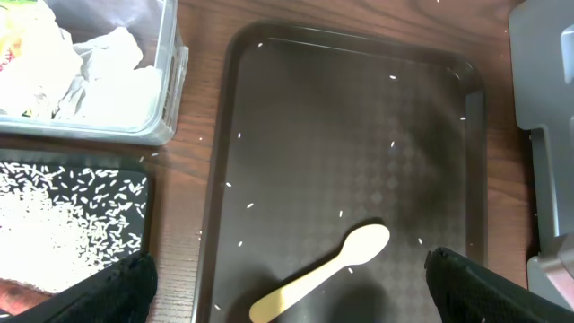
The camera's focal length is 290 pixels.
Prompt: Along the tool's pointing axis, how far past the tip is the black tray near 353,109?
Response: approximately 9.8 inches

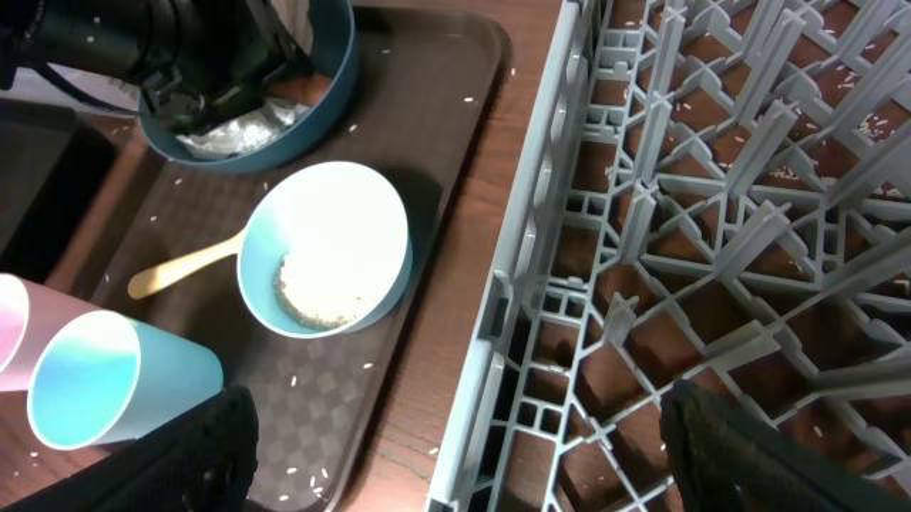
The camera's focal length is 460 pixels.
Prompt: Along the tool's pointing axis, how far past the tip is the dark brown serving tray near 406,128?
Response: approximately 12.0 inches

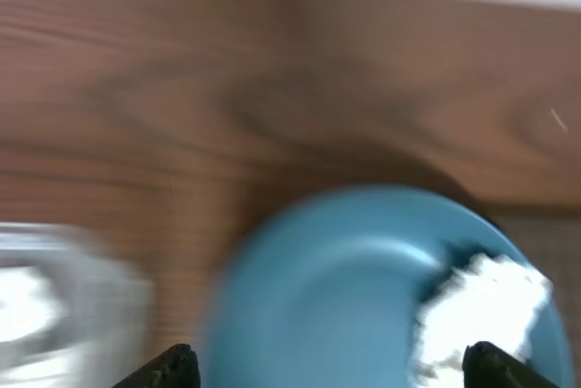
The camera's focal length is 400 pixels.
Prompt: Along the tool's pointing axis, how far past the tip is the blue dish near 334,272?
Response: approximately 5.6 inches

